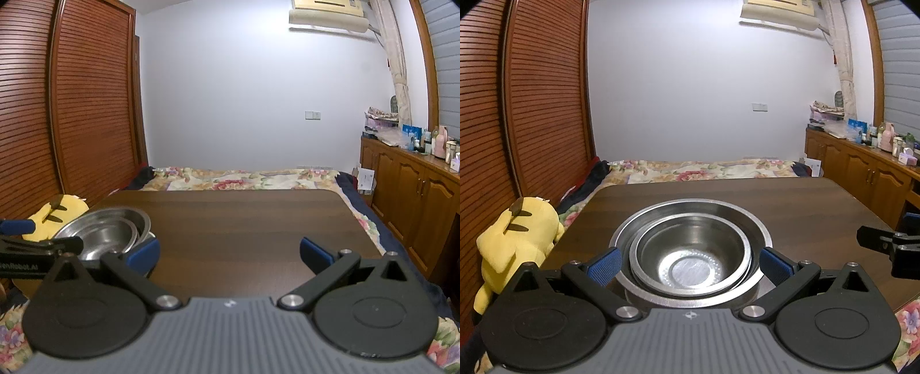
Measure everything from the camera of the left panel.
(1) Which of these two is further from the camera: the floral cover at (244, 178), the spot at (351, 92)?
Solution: The spot at (351, 92).
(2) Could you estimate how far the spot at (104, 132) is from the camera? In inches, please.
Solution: About 43.8 in.
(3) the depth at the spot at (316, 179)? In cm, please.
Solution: About 138.8 cm.
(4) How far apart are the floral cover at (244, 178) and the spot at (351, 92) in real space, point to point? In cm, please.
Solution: About 161.8 cm.
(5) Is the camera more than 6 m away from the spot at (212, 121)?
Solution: No.
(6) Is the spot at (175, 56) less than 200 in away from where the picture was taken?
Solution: Yes.
